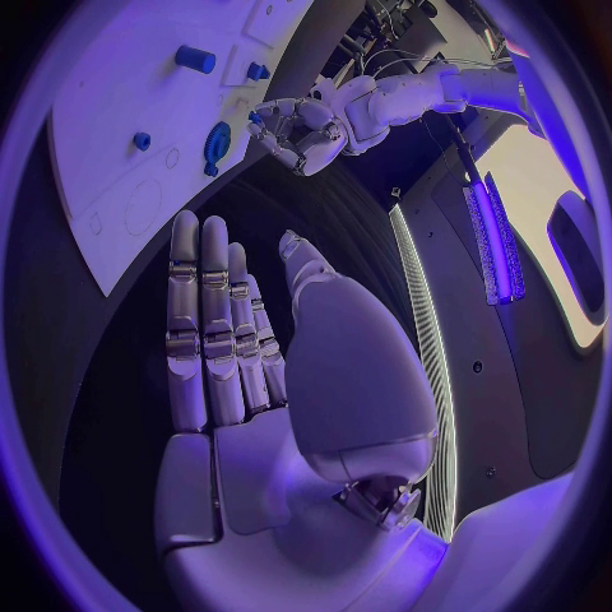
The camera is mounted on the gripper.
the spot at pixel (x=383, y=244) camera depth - 188.6 cm
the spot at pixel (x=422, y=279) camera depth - 185.5 cm
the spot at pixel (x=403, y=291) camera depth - 181.9 cm
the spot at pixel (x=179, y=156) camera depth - 16.2 cm
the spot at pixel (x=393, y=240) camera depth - 237.8 cm
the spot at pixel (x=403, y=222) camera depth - 244.1 cm
